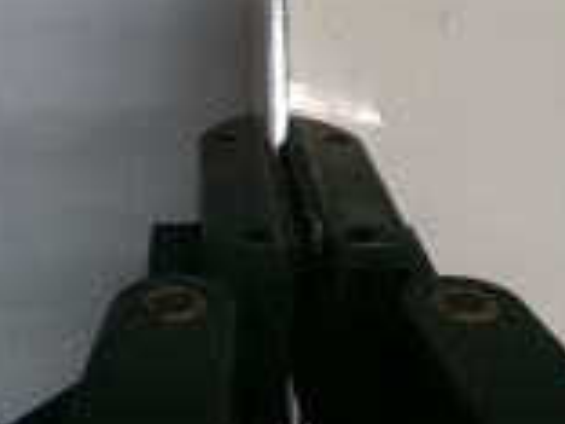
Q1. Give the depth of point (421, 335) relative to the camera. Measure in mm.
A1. Around 70 millimetres.

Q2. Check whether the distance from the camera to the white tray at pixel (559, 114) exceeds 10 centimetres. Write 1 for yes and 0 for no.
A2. 1

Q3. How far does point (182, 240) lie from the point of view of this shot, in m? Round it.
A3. I'd say 0.09 metres.

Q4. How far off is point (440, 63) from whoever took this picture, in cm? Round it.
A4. It's 15 centimetres away.

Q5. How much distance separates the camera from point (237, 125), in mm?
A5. It's roughly 113 millimetres from the lens.

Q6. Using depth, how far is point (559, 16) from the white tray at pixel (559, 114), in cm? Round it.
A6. Just about 2 centimetres.

